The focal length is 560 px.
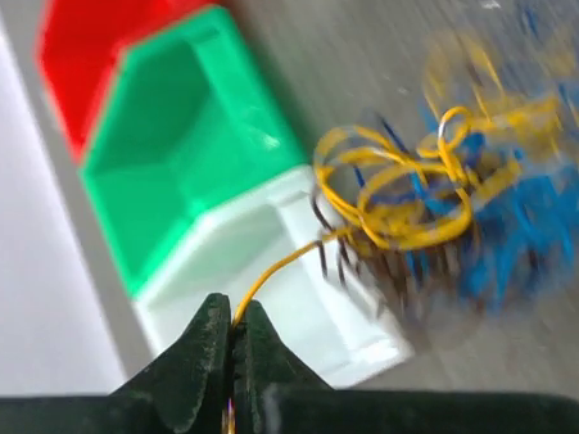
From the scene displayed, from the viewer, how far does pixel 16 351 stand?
0.64 metres

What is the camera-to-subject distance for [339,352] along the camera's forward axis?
367 millimetres

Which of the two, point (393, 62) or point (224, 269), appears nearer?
point (393, 62)

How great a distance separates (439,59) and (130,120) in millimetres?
224

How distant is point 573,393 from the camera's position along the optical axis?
25.9 centimetres

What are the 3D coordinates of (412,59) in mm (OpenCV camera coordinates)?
(61, -79, 290)

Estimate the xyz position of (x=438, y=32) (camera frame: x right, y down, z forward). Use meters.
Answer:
(0.071, -0.088, 0.277)

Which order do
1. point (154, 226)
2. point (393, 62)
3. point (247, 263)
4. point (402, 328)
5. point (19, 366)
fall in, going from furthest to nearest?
point (19, 366) → point (154, 226) → point (247, 263) → point (402, 328) → point (393, 62)

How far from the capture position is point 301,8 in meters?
0.34

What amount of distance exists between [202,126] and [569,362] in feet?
0.98

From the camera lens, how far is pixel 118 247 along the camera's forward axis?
1.396 feet

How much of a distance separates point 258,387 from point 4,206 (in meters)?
0.72

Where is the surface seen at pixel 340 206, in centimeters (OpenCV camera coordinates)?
(2.8, -0.6, 31.4)

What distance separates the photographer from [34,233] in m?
0.71

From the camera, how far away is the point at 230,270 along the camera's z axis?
1.360 ft

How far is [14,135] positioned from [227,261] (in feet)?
1.71

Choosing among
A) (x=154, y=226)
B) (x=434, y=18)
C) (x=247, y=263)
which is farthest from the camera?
(x=154, y=226)

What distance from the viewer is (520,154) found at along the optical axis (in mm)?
258

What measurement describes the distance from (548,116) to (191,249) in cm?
20.2

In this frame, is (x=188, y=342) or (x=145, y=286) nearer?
(x=188, y=342)

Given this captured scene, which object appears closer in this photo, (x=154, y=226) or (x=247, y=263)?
(x=247, y=263)

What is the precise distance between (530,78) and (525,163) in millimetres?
36

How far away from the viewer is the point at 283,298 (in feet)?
1.31
